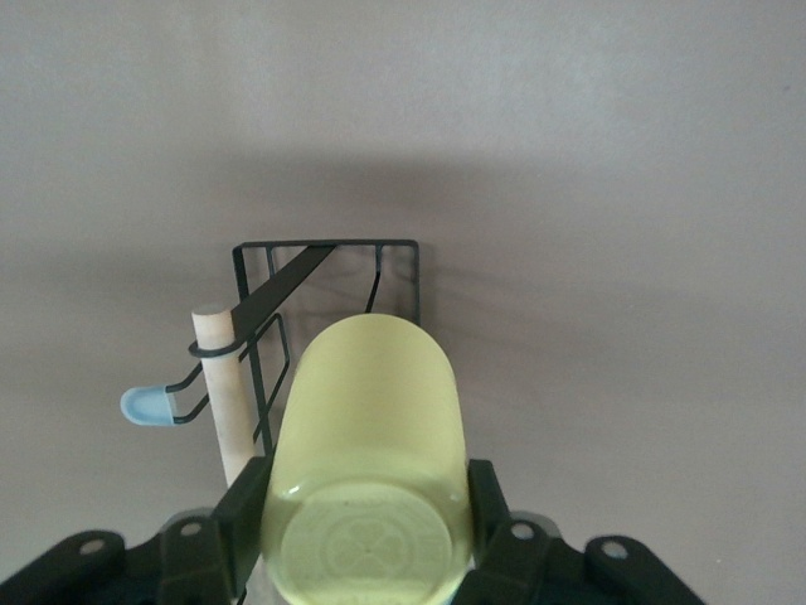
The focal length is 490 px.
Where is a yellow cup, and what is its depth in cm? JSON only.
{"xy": [368, 511], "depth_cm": 13.1}
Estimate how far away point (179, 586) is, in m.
0.09
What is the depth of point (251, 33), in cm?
30.4
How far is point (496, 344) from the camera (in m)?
0.36
